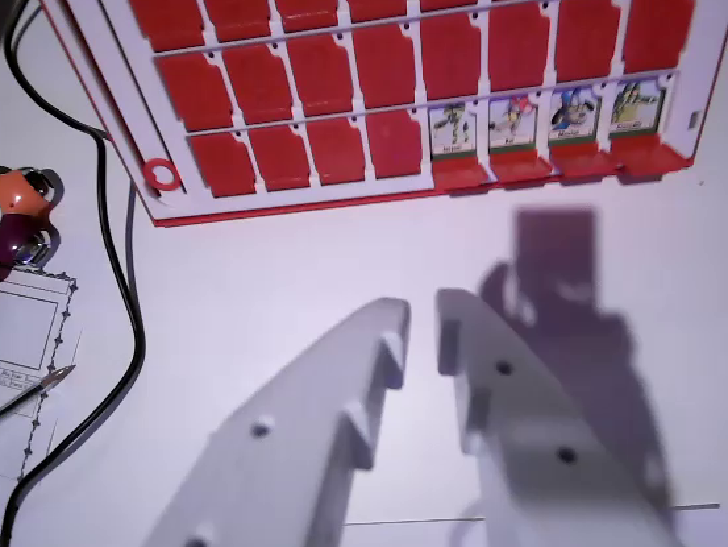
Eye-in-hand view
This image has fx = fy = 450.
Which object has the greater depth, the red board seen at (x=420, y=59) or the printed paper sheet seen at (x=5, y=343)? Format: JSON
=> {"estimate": "printed paper sheet"}
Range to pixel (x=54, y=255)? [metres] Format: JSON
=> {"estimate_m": 0.292}
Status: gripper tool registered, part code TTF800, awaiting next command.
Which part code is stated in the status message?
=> TTF800
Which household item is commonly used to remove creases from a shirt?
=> A clothes iron
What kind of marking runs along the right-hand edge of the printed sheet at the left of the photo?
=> A decorative border with small dark, pointed motifs runs along its edge.
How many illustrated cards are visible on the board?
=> Four cards
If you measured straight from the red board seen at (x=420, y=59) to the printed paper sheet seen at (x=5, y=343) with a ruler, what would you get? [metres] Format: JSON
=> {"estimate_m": 0.295}
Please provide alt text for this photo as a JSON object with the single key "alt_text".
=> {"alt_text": "An open gripper above a white surface, facing a game board with red flaps and a few illustrated cards, with a black cable and a printed sheet at the left."}
